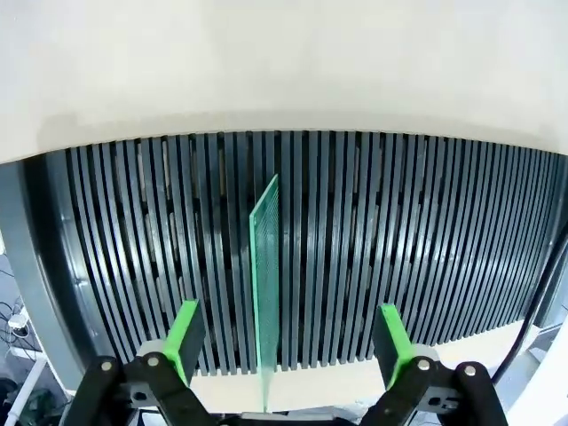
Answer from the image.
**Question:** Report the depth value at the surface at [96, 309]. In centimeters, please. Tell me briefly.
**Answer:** Relative to the camera, the surface at [96, 309] sits at a depth of 19.2 cm.

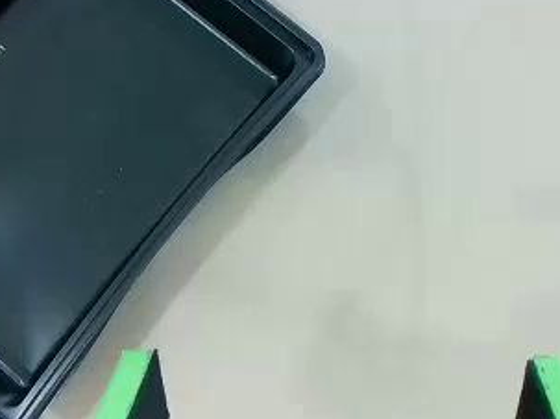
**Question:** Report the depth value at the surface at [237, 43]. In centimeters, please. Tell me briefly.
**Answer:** Relative to the camera, the surface at [237, 43] sits at a depth of 27.0 cm.

